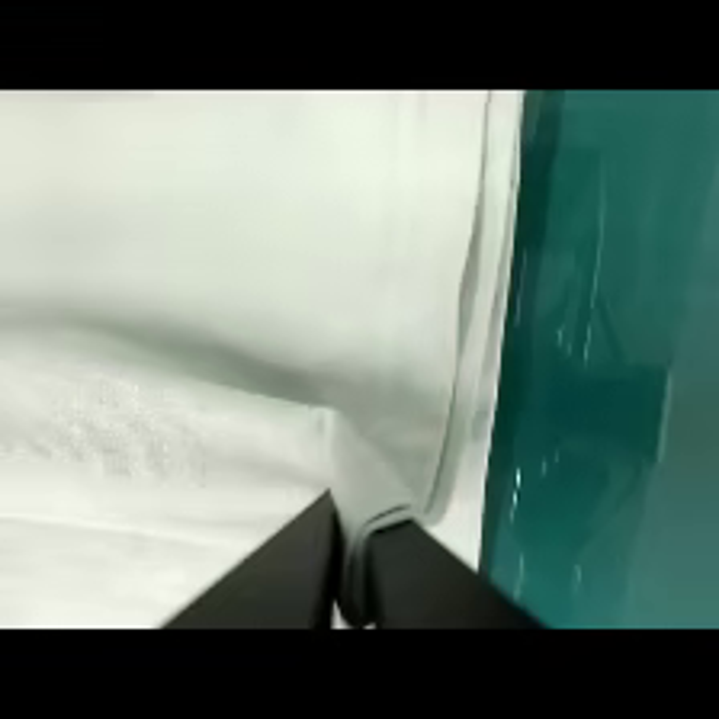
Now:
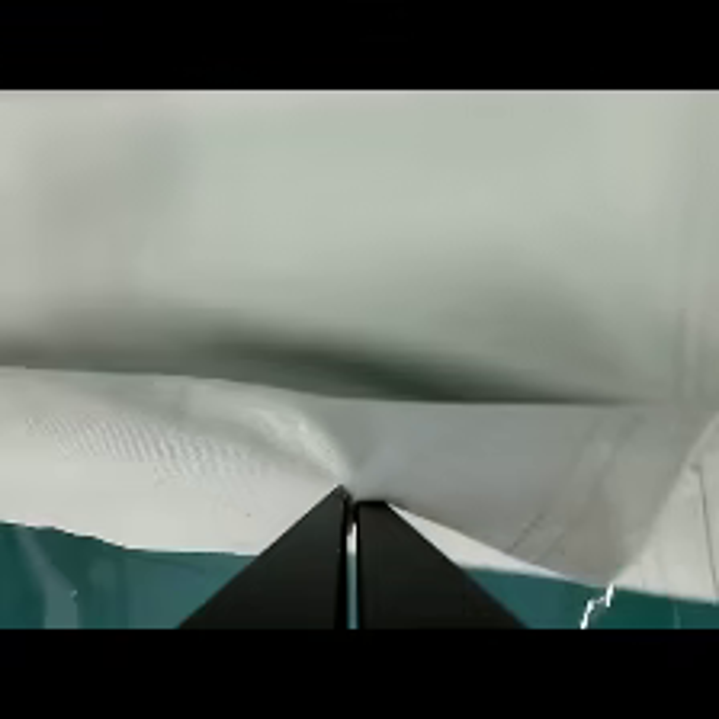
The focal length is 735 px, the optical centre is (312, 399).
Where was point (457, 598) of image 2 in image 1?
on the gripper
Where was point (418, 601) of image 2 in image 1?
on the gripper
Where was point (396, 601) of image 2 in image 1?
on the gripper
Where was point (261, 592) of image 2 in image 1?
on the gripper
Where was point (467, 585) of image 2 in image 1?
on the gripper
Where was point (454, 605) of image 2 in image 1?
on the gripper
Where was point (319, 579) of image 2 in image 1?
on the gripper
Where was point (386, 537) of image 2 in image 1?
on the gripper
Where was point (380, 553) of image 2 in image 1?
on the gripper
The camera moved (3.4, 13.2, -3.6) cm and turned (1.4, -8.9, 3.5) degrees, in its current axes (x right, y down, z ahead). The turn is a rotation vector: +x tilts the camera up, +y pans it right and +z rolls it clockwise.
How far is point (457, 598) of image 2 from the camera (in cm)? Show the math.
In image 1: it moves with the camera, so can't triangulate
Estimated depth ≈ 11.4 cm
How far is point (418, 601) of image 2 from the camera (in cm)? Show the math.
In image 1: it moves with the camera, so can't triangulate
Estimated depth ≈ 11.3 cm
